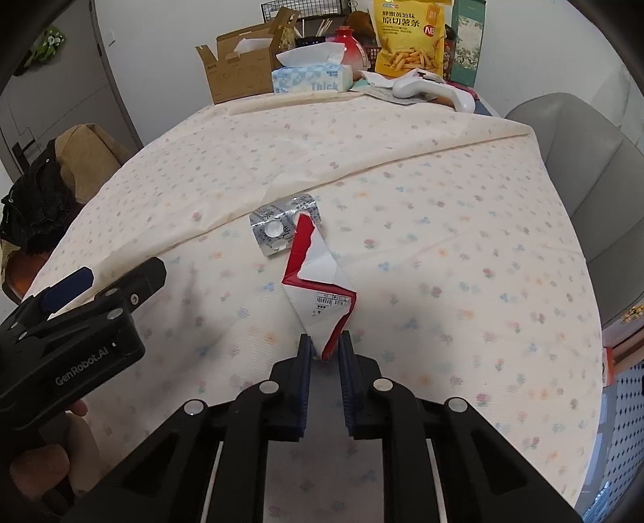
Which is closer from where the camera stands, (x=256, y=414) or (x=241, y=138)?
(x=256, y=414)

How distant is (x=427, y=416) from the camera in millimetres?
67

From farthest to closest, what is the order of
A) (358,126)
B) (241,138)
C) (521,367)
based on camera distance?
(241,138)
(358,126)
(521,367)

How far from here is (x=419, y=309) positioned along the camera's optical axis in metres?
0.139

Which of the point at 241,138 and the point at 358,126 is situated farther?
the point at 241,138

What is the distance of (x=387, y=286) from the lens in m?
0.149

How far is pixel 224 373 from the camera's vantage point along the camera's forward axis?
12.7 cm

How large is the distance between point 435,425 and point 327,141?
0.276m

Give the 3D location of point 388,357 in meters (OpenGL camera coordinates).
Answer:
(0.036, -0.044, -0.125)

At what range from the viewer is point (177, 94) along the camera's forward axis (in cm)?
83.8

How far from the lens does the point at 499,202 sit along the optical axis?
0.613ft

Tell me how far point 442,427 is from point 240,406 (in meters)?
0.065

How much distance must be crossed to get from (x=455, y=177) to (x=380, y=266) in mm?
143

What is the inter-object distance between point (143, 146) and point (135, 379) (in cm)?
182.1

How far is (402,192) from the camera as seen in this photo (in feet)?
0.647

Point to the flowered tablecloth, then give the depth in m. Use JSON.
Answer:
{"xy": [442, 225], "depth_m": 0.174}

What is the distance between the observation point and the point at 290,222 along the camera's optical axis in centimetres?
14.6

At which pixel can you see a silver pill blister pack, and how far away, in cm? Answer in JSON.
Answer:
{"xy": [277, 229], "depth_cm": 14.6}

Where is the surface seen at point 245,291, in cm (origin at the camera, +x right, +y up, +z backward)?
(-4.9, -1.0, -15.5)
